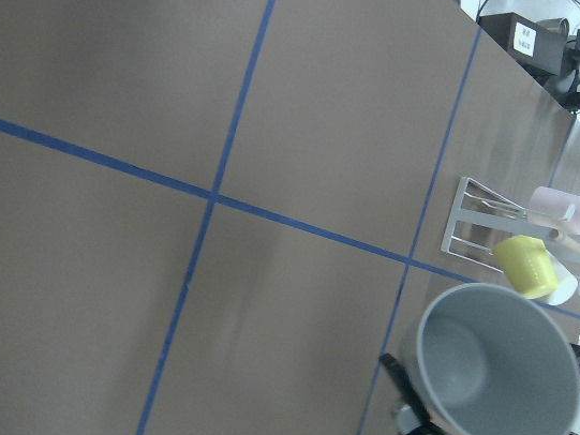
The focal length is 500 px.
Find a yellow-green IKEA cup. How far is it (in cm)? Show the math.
Pixel: (522, 257)
Edge pixels: (513, 237), (540, 296)
Span in pixels = √((540 - 513)² + (296 - 237)²) = 65 px
Physical span ≈ 9.3 cm
Depth = focal length · physical span / span in pixels = 500 · 9.3 / 65 = 71.5 cm
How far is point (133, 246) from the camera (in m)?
0.52
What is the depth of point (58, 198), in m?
0.47
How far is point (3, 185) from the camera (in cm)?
43.8
